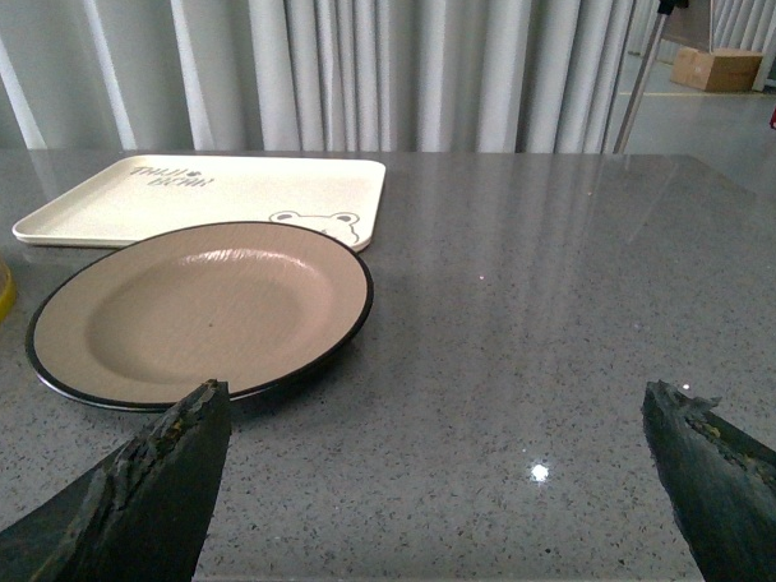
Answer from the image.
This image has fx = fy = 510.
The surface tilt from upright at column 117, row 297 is 56 deg.
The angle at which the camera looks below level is 31 deg.
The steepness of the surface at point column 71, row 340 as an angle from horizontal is 24 deg.
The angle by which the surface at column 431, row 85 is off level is 86 deg.
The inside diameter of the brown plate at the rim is 20.3 cm.
